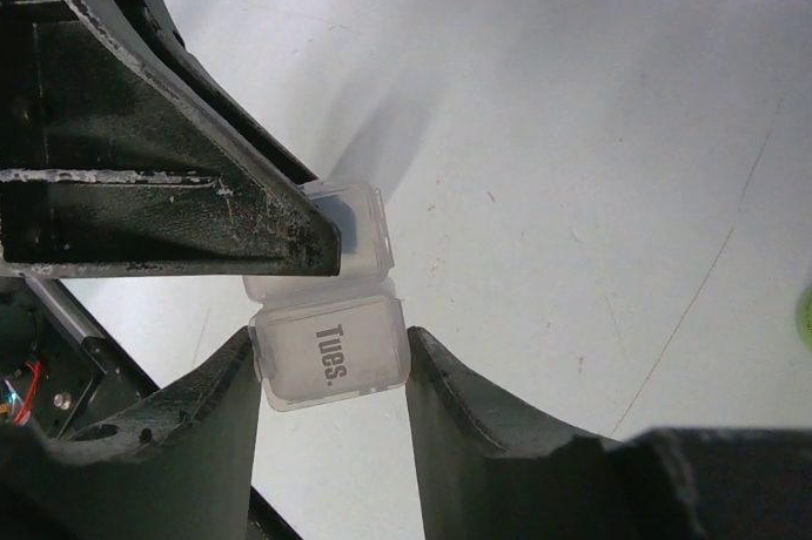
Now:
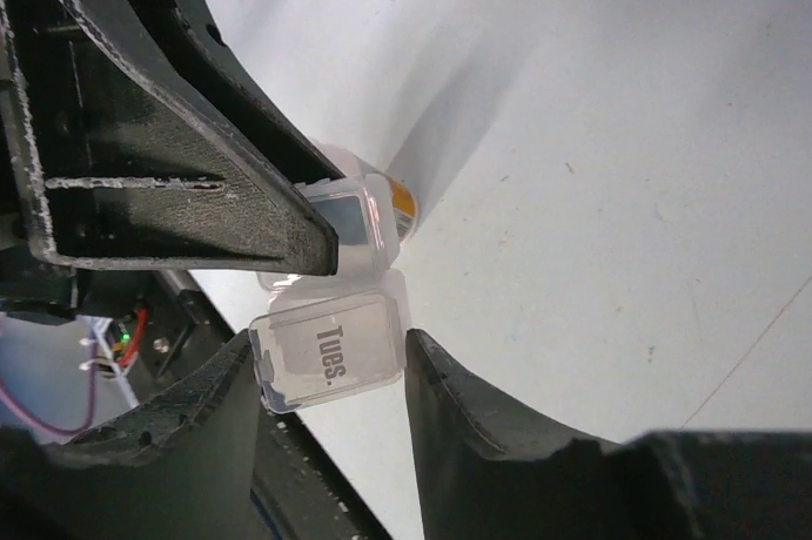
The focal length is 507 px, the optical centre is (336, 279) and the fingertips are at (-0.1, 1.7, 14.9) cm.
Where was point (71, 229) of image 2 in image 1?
[22, 233]
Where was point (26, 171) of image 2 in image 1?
out of view
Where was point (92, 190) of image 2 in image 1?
[53, 187]
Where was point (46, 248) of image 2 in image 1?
out of view
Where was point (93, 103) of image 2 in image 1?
[56, 93]
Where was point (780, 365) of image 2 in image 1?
[689, 365]
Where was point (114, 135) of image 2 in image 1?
[82, 128]
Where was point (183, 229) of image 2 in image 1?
[163, 232]
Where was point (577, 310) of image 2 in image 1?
[510, 328]
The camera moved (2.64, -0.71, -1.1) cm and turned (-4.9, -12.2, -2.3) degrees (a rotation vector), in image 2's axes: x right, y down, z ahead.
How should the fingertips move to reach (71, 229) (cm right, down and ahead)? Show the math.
Match in image 1: (22, 233)
Lens distortion: small
With the camera's turn undone = (22, 233) rotated by (4.9, 12.2, 2.3) degrees = (156, 186)
Disparity in x = 156 − 71 = 85 px
Pixels from centre = 156 − 336 = -180 px
Depth = (focal length × move right − pixels from centre × move ahead) / disparity = (507 × 2.64 − (-180) × (-1.1)) / 85 = (1338.48 − 198) / 85 = 1140.48 / 85 = 13.4 cm
Right of the camera = (x − centre x) × depth / focal length = (71 − 336) × 13.4 / 507 = -7.0 cm
Down from the camera = (y − centre y) × depth / focal length = (229 − 279) × 13.4 / 507 = -1.3 cm
Offset = (right, down, depth) − fingertips = (-7.0, -1.3, 13.4) − (-0.1, 1.7, 14.9) = (-6.9, -3.0, -1.5) cm
Between the fingers? no
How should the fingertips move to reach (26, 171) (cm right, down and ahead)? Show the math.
Match in image 1: out of view, so can't triangulate
Estimated depth ≈ 13.4 cm
Right of the camera = (x − centre x) × depth / focal length = (26 − 336) × 13.4 / 507 = -8.2 cm
Down from the camera = (y − centre y) × depth / focal length = (171 − 279) × 13.4 / 507 = -2.9 cm
Offset = (right, down, depth) − fingertips = (-8.2, -2.9, 13.4) − (-0.1, 1.7, 14.9) = (-8.1, -4.6, -1.5) cm
Between the fingers? no
